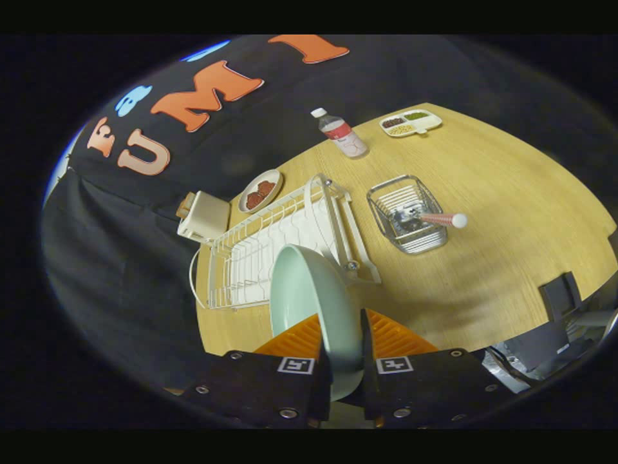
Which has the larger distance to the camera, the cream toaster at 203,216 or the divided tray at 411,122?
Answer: The cream toaster
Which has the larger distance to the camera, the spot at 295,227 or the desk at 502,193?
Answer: The spot at 295,227
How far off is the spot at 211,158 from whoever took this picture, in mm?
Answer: 723 millimeters
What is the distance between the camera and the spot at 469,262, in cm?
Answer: 23.8 centimeters
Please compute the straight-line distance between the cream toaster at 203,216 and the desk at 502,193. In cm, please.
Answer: 80.0 centimeters
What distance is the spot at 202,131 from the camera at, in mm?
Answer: 614 millimeters
